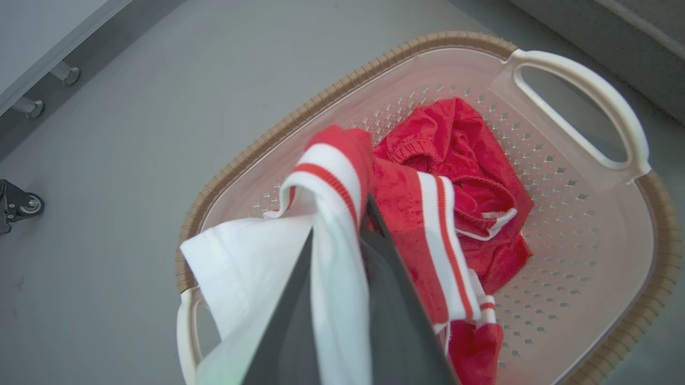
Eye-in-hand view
- Which sits closer to the camera, the point at x=209, y=207 or the point at x=158, y=280, in this frame? Reply in plain English.
- Pretty sure it's the point at x=209, y=207.
- In this picture, how far from the camera is the point at x=65, y=71? Reply in plain English.
- That's 39.7 centimeters.
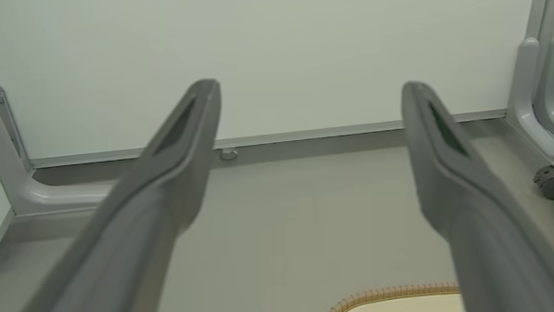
- In this picture, how far from the camera is the point at x=202, y=239? Reply in plain English.
- That's 79.7 centimeters.
